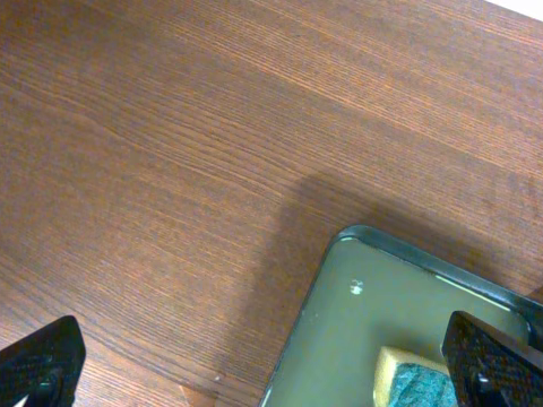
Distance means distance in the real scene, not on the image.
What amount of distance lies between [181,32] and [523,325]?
38.1 centimetres

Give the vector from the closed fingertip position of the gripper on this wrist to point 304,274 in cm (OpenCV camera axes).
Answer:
(2.9, 2.4, 20.6)

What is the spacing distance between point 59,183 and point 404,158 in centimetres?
29.6

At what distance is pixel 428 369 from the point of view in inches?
10.30

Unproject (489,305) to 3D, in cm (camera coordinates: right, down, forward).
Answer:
(17.5, 8.2, 29.4)

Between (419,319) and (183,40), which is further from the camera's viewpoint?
(183,40)

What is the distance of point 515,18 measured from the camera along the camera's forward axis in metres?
0.339

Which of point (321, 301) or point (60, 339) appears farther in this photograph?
point (321, 301)

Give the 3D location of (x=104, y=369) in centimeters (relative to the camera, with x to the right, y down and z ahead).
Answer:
(-13.2, 13.2, 28.7)

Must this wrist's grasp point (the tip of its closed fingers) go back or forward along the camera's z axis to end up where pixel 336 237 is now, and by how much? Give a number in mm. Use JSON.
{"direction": "forward", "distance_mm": 180}

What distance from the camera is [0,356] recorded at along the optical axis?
7.0 centimetres

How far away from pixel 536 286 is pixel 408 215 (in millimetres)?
120

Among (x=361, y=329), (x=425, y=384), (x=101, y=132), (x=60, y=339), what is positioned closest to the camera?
(x=60, y=339)

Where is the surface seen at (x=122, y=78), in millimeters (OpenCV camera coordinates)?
(-132, -111, 323)

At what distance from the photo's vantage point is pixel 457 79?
329mm

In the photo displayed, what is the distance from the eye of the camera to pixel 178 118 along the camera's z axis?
1.046ft

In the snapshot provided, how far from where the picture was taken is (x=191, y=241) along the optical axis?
0.996 feet

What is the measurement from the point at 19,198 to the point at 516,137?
0.432 metres

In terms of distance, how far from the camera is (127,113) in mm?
319

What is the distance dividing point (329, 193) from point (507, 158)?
0.522 ft

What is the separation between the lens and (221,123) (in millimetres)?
319

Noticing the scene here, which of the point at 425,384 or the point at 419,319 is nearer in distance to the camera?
the point at 425,384

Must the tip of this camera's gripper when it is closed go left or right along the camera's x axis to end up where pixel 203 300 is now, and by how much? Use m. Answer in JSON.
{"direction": "left", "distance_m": 0.053}

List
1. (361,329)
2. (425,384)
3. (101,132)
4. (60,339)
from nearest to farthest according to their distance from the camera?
1. (60,339)
2. (425,384)
3. (361,329)
4. (101,132)

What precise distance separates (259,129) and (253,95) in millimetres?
32

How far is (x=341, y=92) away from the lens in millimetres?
325

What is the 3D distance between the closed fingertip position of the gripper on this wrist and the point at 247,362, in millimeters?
217
